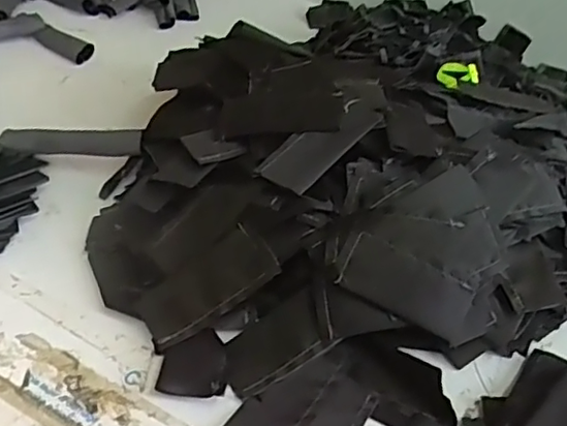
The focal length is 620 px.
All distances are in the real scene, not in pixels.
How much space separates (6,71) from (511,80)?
654 mm

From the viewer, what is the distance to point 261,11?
104.0 cm

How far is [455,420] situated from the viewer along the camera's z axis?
1.553 feet

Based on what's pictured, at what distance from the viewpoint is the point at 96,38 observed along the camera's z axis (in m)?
0.91

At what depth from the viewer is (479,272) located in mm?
510

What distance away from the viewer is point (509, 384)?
0.50m

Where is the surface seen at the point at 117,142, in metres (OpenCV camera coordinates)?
(-0.173, -0.074, 0.655)

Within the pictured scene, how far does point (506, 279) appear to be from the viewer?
1.712 feet

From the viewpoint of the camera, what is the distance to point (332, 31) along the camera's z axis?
896mm

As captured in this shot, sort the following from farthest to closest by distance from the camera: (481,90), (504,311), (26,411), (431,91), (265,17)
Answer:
(265,17) → (481,90) → (431,91) → (504,311) → (26,411)

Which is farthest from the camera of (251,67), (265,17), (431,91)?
(265,17)

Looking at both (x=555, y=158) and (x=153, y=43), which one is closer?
(x=555, y=158)

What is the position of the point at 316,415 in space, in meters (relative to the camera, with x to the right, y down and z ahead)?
(0.025, 0.150, 0.464)

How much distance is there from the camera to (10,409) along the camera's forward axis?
0.46 metres

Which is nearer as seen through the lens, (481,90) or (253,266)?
(253,266)

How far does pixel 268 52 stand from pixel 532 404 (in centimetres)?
41.7

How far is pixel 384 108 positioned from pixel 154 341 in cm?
29.0

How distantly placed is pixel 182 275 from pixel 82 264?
101 millimetres

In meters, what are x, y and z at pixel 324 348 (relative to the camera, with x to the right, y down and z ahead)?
(0.033, 0.108, 0.497)

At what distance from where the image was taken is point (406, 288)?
1.631 ft

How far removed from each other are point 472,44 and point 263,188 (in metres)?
0.48

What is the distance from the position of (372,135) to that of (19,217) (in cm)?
34.4

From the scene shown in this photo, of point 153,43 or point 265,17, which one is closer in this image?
point 153,43
